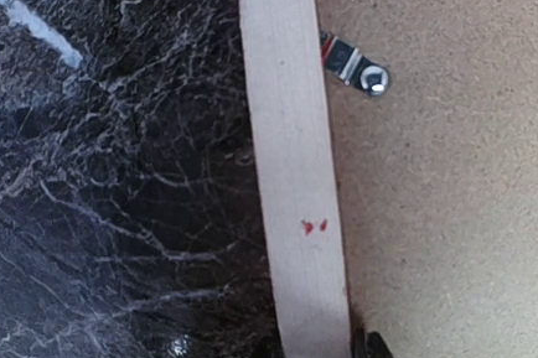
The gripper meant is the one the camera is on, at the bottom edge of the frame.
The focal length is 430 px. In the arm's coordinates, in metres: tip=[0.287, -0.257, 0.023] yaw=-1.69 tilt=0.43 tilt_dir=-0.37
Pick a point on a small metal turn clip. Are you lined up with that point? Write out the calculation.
Small metal turn clip: at (356, 67)
Spot straight below the gripper: (321, 352)
Offset right in the picture ≈ 0.011 m
Offset up in the picture ≈ 0.068 m
Picture right, in the arm's axes = (cos(yaw), sin(yaw)) = (cos(-1.69), sin(-1.69)) = (-0.119, -0.993)
Picture up, in the arm's axes = (-sin(yaw), cos(yaw)) = (0.993, -0.119)
Move = offset right * picture right + offset up * picture up = 0.011 * (-0.119, -0.993) + 0.068 * (0.993, -0.119) = (0.066, -0.019) m
New position = tip + move = (0.287, -0.257) + (0.066, -0.019) = (0.353, -0.276) m
Length of the move = sqrt(0.066^2 + (-0.019)^2) = 0.069 m
Lined up (within 0.02 m)? 0.069 >= 0.02, so no
